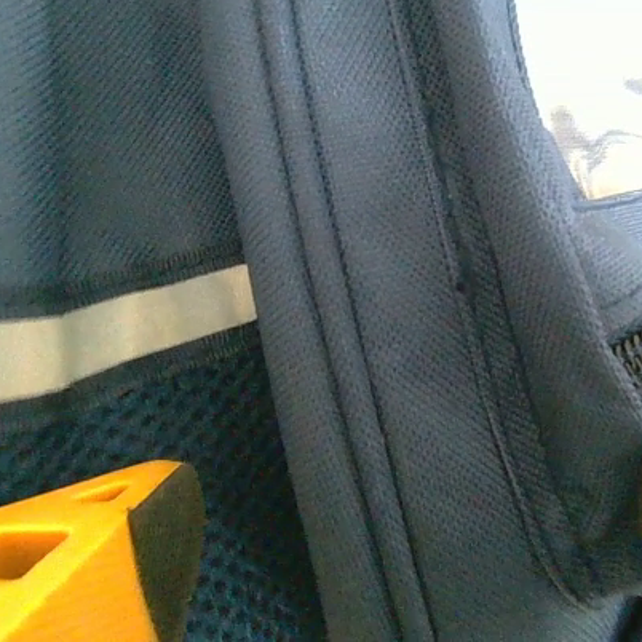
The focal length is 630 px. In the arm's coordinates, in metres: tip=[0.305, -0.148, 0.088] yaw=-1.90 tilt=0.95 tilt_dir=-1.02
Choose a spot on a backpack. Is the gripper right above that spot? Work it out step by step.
Backpack: pixel (417, 275)
Going straight down, the gripper lands at: (424, 490)
Gap right in the picture ≈ -0.007 m
Gap up in the picture ≈ 0.030 m
Picture right, in the arm's axes = (cos(yaw), sin(yaw)) = (cos(-1.90), sin(-1.90)) = (-0.323, -0.946)
Picture up, in the arm's axes = (-sin(yaw), cos(yaw)) = (0.946, -0.323)
Move = gap right × picture right + gap up × picture up = -0.007 × (-0.323, -0.946) + 0.030 × (0.946, -0.323) = (0.031, -0.003) m
Goal = tip + move = (0.305, -0.148) + (0.031, -0.003) = (0.336, -0.151) m
Distance to move = √(0.031² + (-0.003)²) = 0.031 m
Lined up (within 0.02 m)? 0.031 ≥ 0.02, so no
